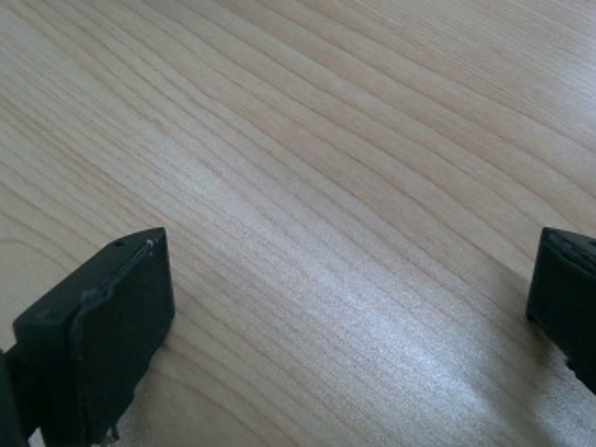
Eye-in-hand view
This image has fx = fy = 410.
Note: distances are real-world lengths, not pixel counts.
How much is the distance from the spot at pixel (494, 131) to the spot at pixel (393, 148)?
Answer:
3.3 centimetres
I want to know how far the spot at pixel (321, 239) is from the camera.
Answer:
10.9 centimetres
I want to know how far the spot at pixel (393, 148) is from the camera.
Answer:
12.2 centimetres
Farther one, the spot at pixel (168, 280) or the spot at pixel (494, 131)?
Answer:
The spot at pixel (494, 131)
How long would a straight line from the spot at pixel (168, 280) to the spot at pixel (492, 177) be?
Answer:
9.2 centimetres
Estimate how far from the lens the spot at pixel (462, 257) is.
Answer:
10.5 centimetres
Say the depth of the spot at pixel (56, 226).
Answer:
11.4 centimetres
